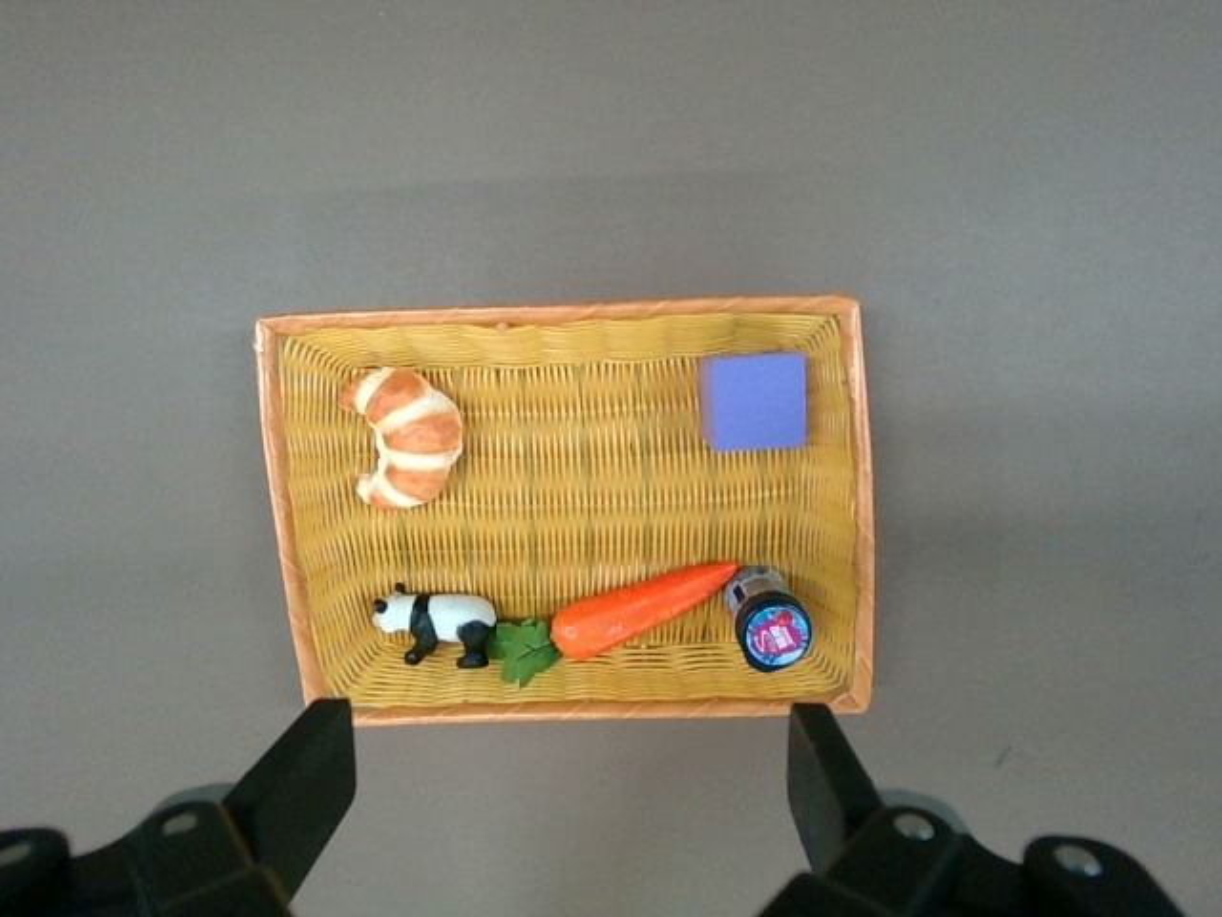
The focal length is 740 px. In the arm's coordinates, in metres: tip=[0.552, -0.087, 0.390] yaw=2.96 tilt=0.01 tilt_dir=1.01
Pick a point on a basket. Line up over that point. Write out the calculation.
Basket: pixel (587, 488)
Going straight down, the gripper lands at: (606, 498)
Gap right in the picture ≈ -0.015 m
Gap up in the picture ≈ 0.007 m
Picture right, in the arm's axes = (cos(yaw), sin(yaw)) = (cos(2.96), sin(2.96)) = (-0.984, 0.181)
Picture up, in the arm's axes = (-sin(yaw), cos(yaw)) = (-0.181, -0.984)
Move = gap right × picture right + gap up × picture up = -0.015 × (-0.984, 0.181) + 0.007 × (-0.181, -0.984) = (0.013, -0.010) m
Goal = tip + move = (0.552, -0.087) + (0.013, -0.010) = (0.565, -0.097) m
Length of the move = √(0.013² + (-0.010)²) = 0.016 m
Lined up already (within 0.02 m)? 0.016 < 0.02, so yes
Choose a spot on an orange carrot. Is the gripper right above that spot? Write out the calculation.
Orange carrot: pixel (592, 625)
Going straight down, the gripper lands at: (606, 498)
Gap right in the picture ≈ -0.011 m
Gap up in the picture ≈ -0.087 m
Picture right, in the arm's axes = (cos(yaw), sin(yaw)) = (cos(2.96), sin(2.96)) = (-0.984, 0.181)
Picture up, in the arm's axes = (-sin(yaw), cos(yaw)) = (-0.181, -0.984)
Move = gap right × picture right + gap up × picture up = -0.011 × (-0.984, 0.181) + (-0.087) × (-0.181, -0.984) = (0.027, 0.084) m
Goal = tip + move = (0.552, -0.087) + (0.027, 0.084) = (0.579, -0.003) m
Length of the move = √(0.027² + 0.084²) = 0.088 m
Lined up (within 0.02 m)? 0.088 ≥ 0.02, so no
